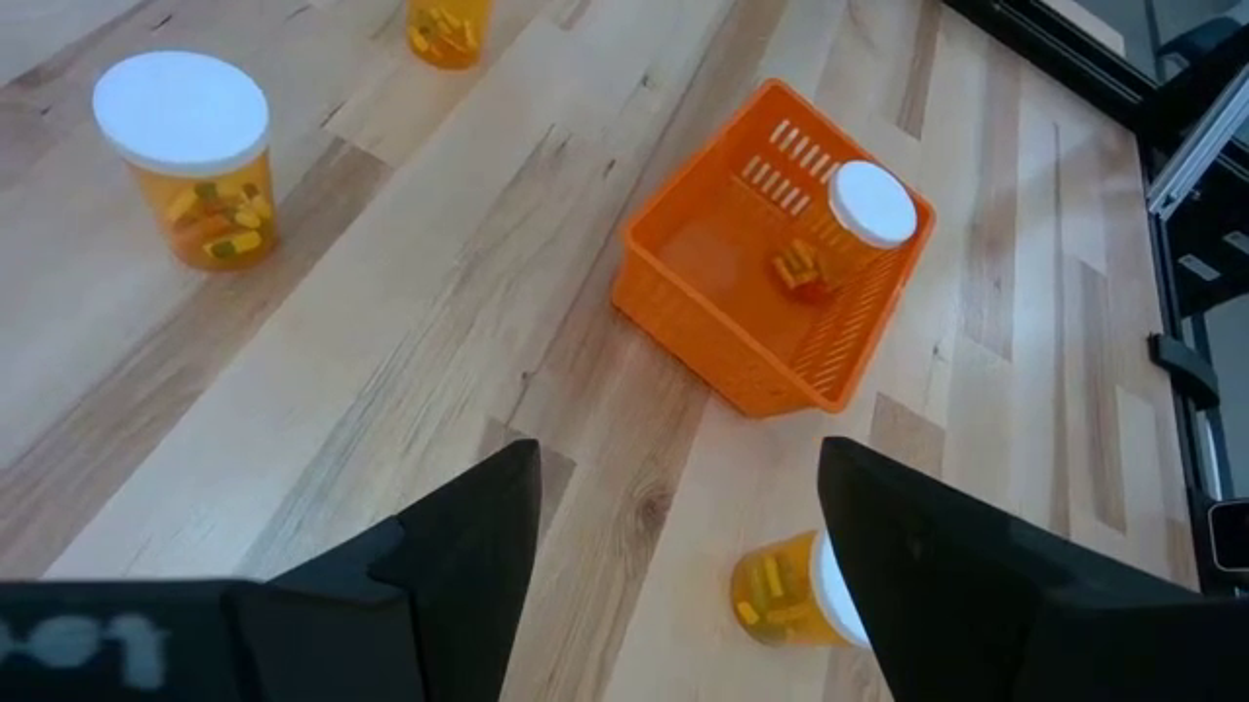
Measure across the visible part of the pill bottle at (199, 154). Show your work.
Actual size ≈ 4.7 cm
Edge pixels: (141, 190), (268, 114)
Size in the image = √((268 − 141)² + (190 − 114)²) = 148 px
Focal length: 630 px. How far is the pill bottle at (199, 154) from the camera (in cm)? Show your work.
Distance = focal length × actual size / size in the image = 630 × 4.7 / 148 = 20.0 cm
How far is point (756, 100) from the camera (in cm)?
31.4
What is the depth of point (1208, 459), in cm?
41.6
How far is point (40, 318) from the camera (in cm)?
21.2
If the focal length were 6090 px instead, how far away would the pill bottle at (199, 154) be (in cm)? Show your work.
Distance = focal length × actual size / size in the image = 6090 × 4.7 / 148 = 193.4 cm
